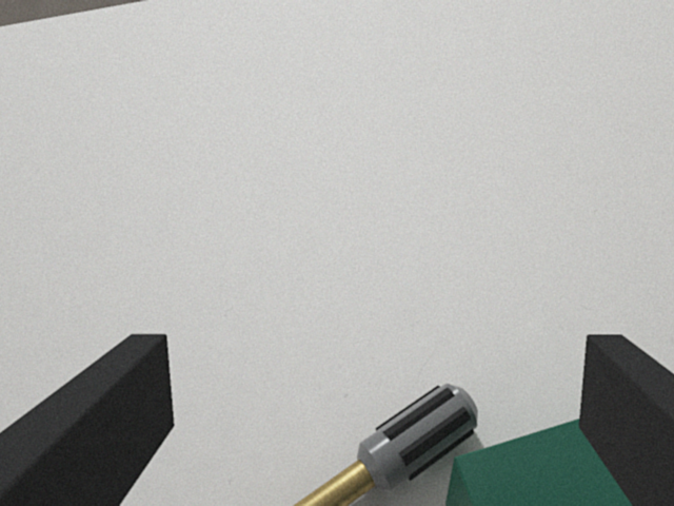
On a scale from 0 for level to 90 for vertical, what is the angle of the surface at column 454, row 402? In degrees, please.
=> Roughly 7°
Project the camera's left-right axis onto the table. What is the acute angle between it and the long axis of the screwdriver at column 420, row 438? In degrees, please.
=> Roughly 32°
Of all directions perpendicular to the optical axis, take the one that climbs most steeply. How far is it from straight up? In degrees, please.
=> Roughly 50°
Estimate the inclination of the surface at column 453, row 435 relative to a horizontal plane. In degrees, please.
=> Roughly 68°
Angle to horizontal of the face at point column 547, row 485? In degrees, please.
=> Roughly 0°
